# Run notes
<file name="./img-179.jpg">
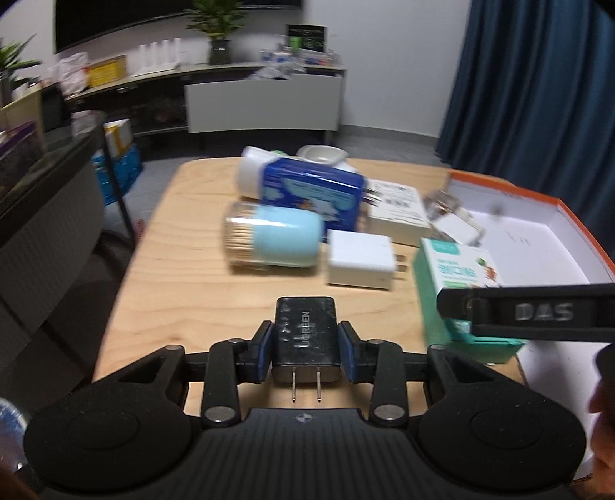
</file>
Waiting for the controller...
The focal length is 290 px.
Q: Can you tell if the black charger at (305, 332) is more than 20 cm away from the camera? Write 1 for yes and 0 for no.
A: 0
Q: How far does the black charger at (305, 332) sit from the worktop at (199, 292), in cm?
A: About 9.9 cm
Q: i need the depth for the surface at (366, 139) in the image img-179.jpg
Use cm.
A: About 147.4 cm
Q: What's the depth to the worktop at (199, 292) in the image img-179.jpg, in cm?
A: About 20.0 cm
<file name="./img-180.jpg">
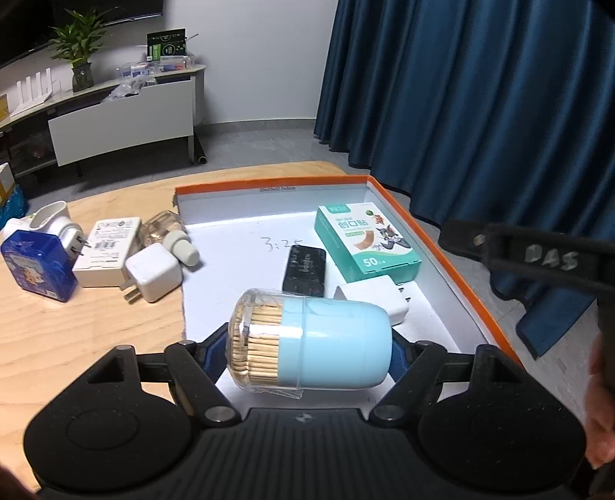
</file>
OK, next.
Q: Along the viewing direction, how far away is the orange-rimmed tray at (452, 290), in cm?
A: About 22.4 cm
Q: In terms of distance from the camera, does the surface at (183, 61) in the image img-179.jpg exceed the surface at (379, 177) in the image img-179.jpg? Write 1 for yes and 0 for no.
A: 1
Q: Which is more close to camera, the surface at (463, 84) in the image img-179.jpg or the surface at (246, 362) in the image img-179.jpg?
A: The surface at (246, 362) in the image img-179.jpg
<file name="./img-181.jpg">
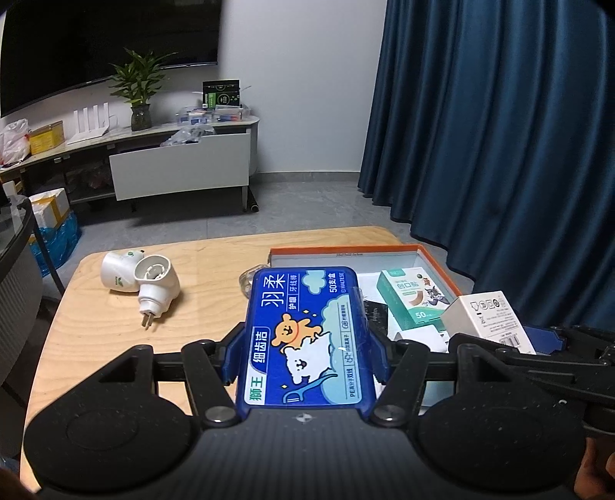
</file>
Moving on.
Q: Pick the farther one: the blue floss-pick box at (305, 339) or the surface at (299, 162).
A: The surface at (299, 162)
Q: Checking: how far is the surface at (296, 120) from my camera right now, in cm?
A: About 145.5 cm
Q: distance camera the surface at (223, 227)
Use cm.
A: About 120.6 cm
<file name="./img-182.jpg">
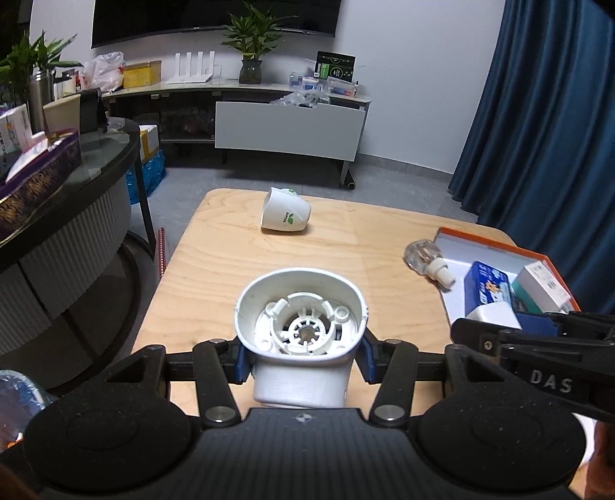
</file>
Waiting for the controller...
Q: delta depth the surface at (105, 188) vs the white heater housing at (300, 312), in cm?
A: About 21.1 cm
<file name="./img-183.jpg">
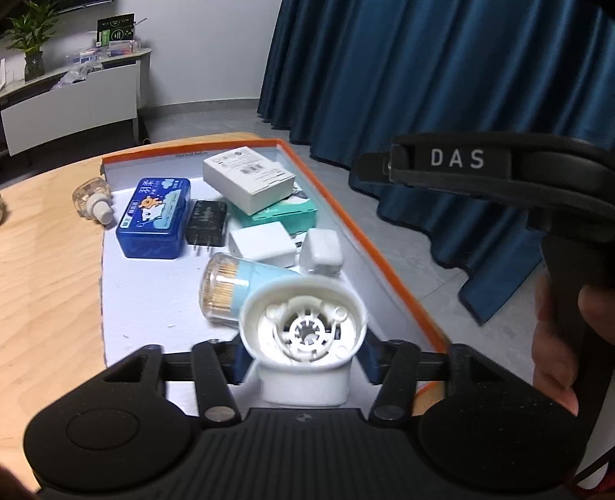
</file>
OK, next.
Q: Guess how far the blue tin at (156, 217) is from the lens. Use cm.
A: About 21.6 cm
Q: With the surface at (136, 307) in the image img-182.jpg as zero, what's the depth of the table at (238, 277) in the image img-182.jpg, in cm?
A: About -34.6 cm
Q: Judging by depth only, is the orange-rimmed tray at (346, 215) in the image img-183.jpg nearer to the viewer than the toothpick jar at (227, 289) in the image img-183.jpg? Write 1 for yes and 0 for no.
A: 0
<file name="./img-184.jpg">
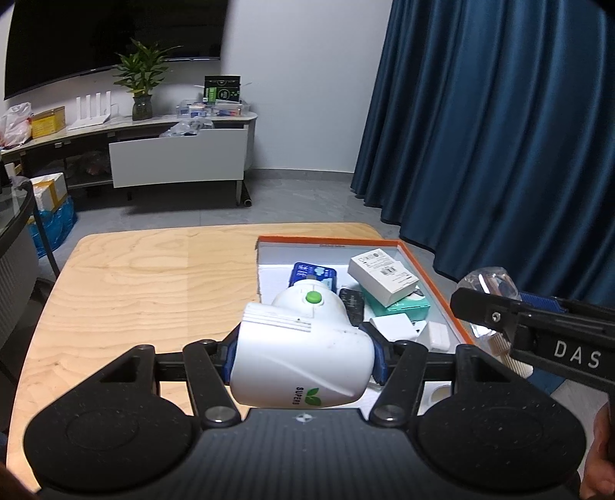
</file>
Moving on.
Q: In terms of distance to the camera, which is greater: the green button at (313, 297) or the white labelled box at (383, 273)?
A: The white labelled box
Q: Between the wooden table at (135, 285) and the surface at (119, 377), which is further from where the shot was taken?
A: The wooden table at (135, 285)
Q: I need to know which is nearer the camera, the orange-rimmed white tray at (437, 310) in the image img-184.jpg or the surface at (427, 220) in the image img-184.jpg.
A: The orange-rimmed white tray at (437, 310) in the image img-184.jpg
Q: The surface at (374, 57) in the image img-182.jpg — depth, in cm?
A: About 116.2 cm
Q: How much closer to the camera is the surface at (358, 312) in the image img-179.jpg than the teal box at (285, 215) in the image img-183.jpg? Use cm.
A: 6.0 cm
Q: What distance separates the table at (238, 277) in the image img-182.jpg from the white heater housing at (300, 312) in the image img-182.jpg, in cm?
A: About 18.0 cm
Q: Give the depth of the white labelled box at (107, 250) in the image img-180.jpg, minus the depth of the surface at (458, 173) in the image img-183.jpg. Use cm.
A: 14.5 cm
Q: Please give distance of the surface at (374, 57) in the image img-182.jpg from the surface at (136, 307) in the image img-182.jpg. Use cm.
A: About 150.1 cm
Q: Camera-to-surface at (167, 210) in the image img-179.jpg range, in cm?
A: About 27.2 cm
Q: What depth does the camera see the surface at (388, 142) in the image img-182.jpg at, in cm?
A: About 149.9 cm
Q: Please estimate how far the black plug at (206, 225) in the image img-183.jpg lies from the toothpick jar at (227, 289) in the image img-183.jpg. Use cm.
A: About 8.7 cm
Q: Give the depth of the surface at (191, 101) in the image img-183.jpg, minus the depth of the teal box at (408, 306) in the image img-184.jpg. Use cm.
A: 98.8 cm
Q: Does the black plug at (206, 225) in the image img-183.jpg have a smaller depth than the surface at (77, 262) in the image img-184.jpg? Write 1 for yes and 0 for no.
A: 1
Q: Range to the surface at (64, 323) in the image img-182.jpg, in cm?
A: About 38.1 cm
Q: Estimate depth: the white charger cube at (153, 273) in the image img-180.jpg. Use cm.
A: About 20.6 cm
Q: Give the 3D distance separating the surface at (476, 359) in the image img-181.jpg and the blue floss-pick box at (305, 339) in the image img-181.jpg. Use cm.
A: About 7.1 cm
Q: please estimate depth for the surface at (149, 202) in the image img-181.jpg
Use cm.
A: About 133.5 cm
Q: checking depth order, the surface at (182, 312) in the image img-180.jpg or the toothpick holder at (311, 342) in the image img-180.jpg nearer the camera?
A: The toothpick holder at (311, 342) in the image img-180.jpg
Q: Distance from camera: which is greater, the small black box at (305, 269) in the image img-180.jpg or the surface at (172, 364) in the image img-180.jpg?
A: The small black box at (305, 269) in the image img-180.jpg
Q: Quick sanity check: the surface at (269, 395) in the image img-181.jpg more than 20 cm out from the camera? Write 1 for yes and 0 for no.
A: 0
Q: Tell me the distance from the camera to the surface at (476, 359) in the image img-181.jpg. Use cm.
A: About 8.2 cm
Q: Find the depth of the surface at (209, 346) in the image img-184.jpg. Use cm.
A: About 10.4 cm
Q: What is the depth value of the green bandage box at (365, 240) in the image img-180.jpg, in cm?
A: About 25.7 cm
